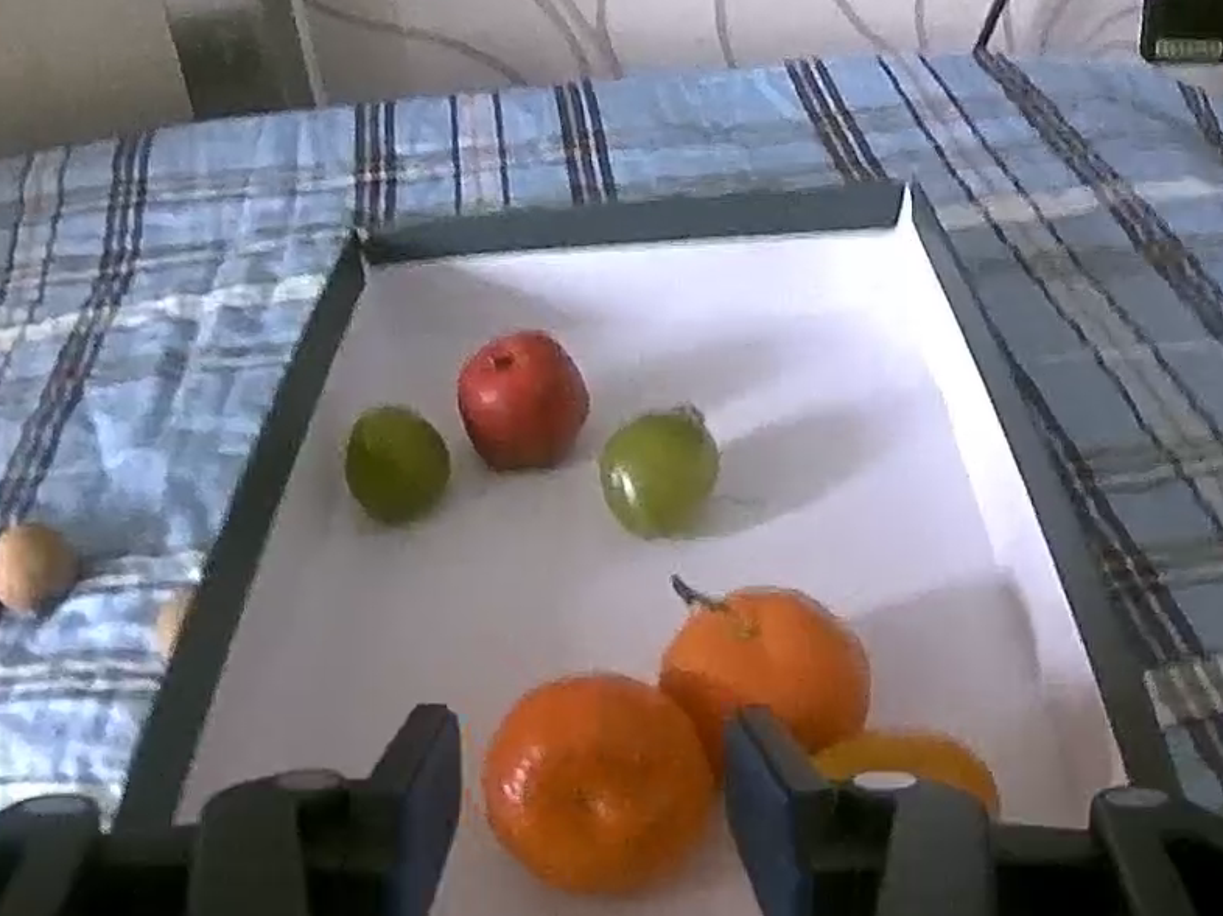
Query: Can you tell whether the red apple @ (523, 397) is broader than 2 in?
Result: No
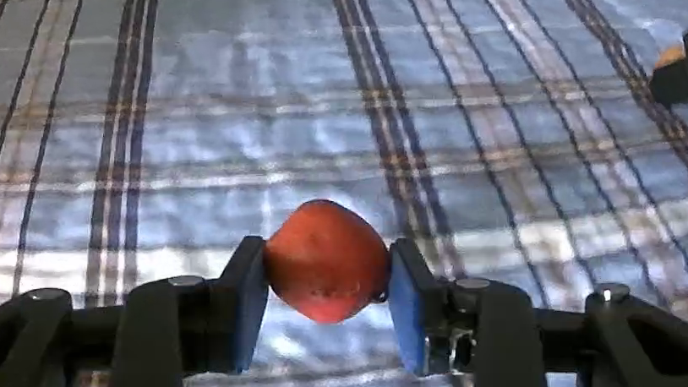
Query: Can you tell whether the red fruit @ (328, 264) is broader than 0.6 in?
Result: Yes
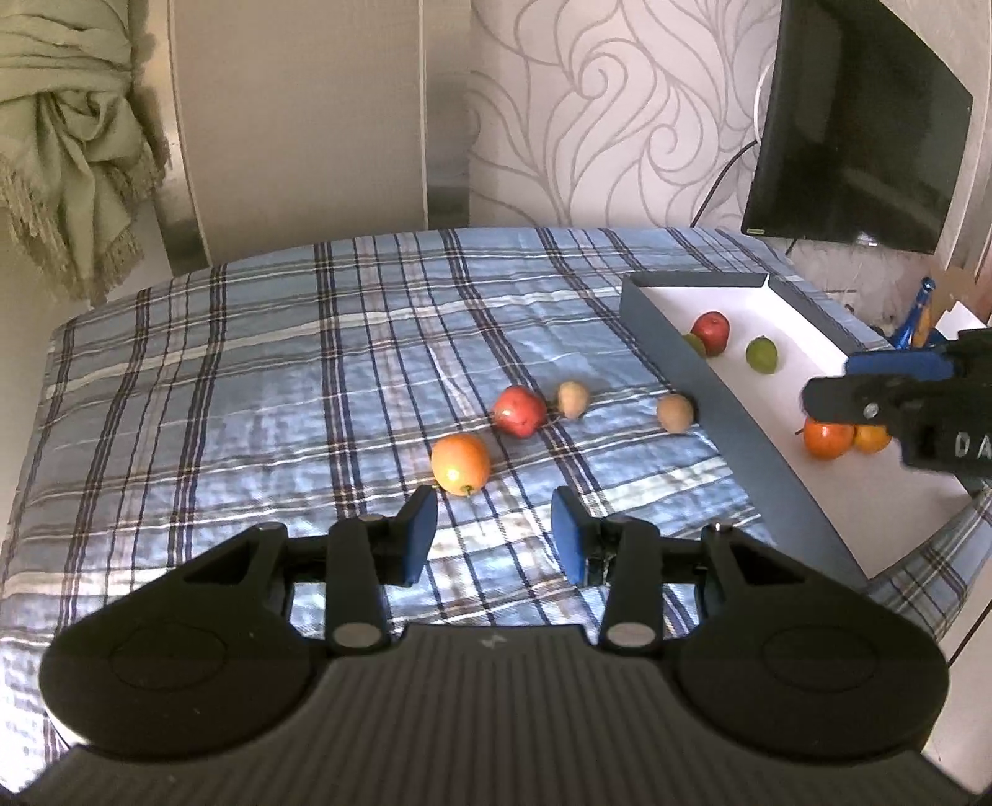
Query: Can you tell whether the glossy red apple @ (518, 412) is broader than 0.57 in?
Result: Yes
